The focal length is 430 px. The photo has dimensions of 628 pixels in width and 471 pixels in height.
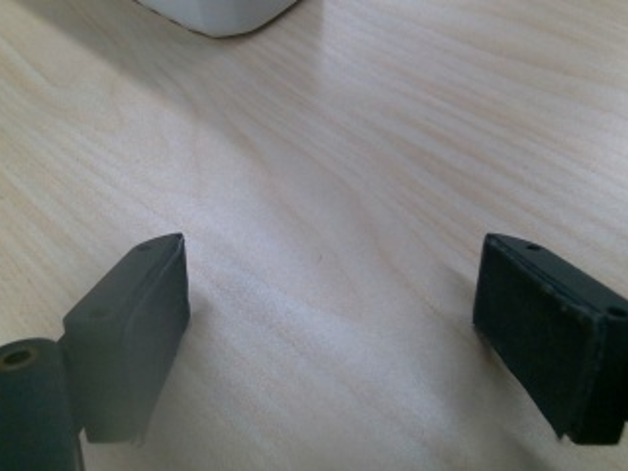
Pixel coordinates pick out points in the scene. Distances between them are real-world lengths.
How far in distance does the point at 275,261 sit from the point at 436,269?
0.042 meters

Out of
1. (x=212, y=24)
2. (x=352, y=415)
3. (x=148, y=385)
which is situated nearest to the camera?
(x=148, y=385)

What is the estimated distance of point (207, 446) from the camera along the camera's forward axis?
0.091m

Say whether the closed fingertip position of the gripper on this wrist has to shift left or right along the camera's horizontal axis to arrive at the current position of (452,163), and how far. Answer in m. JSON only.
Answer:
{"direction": "right", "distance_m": 0.038}

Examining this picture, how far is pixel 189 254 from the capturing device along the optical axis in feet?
0.372

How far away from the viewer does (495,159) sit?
0.433 feet

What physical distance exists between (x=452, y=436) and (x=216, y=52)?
142 mm

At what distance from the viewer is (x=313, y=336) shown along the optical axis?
0.103 meters

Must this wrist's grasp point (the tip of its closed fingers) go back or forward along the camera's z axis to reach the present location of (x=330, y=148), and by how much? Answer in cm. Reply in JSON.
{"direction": "forward", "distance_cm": 2.0}

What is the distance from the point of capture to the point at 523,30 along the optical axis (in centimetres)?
16.4

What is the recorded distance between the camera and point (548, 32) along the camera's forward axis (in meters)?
0.164

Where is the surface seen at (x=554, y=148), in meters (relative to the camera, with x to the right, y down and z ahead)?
(0.074, -0.027, 0.135)

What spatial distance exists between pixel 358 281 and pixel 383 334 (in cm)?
1.5

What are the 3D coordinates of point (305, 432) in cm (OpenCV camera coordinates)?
(-0.2, 4.3, 9.3)

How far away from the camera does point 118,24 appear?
162 mm

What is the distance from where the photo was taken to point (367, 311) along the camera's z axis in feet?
0.350

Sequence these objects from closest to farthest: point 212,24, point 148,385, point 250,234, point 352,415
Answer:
point 148,385, point 352,415, point 250,234, point 212,24

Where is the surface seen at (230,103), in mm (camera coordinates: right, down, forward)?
(-28, -44, 141)

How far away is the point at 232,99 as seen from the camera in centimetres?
14.3

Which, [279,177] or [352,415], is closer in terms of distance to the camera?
[352,415]

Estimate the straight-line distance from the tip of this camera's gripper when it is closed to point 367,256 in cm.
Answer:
1.1

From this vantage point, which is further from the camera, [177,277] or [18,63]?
[18,63]

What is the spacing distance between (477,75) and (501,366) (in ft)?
0.329

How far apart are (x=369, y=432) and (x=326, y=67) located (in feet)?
0.387

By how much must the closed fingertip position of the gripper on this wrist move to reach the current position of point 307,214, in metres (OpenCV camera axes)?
(-0.005, -0.012, 0.008)

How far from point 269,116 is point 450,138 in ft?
0.190

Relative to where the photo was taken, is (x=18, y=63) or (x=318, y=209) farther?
(x=18, y=63)
